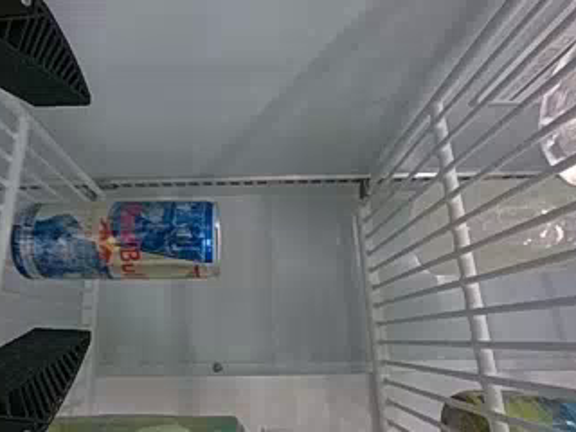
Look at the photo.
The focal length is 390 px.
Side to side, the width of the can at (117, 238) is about 0.05 m.
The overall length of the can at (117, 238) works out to 0.13 m.
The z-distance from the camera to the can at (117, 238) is 0.25 m.
